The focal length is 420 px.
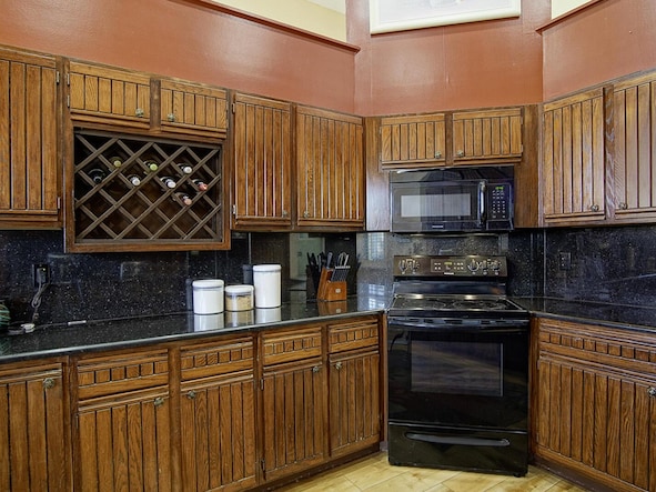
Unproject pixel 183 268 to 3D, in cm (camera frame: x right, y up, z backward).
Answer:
(-86, -13, -248)

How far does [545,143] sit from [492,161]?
324 mm

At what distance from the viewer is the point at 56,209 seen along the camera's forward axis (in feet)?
6.12

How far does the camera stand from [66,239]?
1909mm

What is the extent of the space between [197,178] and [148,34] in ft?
2.57

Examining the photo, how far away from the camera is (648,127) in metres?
2.16

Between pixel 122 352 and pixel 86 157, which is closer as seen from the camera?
pixel 122 352

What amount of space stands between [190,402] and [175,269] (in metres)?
0.83

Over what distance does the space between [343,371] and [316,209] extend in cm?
99

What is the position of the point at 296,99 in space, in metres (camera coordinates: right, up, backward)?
(-0.20, 0.96, -2.73)

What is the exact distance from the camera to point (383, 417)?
8.44 ft

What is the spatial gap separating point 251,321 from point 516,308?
1543 millimetres

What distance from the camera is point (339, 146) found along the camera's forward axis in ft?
9.00

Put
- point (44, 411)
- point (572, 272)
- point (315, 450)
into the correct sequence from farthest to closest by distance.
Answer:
point (572, 272), point (315, 450), point (44, 411)

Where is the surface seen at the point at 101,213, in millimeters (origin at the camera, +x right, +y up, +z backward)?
(-1188, 169, -2169)

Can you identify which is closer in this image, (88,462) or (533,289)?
(88,462)

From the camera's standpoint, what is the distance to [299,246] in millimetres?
2885

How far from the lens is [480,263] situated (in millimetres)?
2866

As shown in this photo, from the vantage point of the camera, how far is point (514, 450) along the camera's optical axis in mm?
2376

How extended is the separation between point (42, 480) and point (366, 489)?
60.6 inches

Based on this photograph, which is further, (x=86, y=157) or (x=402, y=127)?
(x=402, y=127)

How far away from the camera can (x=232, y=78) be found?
2482 mm

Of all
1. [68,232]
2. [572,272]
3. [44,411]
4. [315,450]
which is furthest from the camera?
[572,272]
